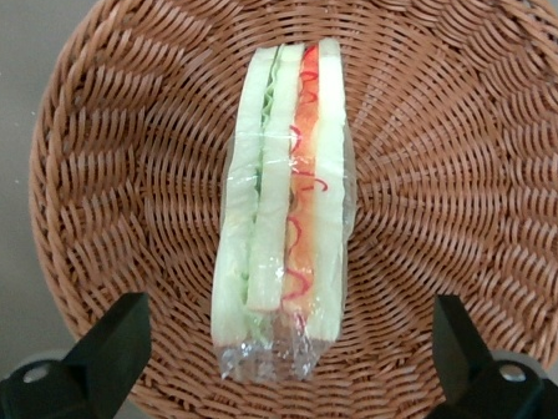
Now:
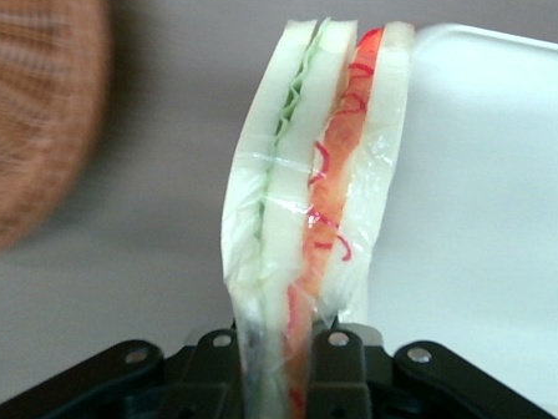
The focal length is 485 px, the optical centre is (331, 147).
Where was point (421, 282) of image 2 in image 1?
out of view
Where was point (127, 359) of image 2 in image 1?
on the gripper
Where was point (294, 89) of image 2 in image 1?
moved
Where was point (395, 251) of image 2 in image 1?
out of view
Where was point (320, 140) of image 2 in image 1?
moved
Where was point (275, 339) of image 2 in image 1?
moved
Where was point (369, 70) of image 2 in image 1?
moved
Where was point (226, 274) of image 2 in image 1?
moved
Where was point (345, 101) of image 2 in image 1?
moved
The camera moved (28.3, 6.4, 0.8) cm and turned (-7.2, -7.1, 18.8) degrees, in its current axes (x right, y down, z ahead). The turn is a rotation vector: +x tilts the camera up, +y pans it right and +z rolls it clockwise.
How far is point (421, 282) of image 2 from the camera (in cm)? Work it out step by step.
In image 1: out of view, so can't triangulate
Depth ≈ 32.1 cm
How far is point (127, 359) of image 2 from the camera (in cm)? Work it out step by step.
In image 1: it moves with the camera, so can't triangulate
Depth ≈ 10.6 cm
